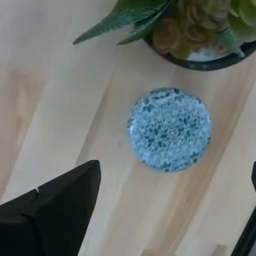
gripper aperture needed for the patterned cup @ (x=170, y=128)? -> ~60mm
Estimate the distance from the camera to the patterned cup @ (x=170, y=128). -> ~162mm
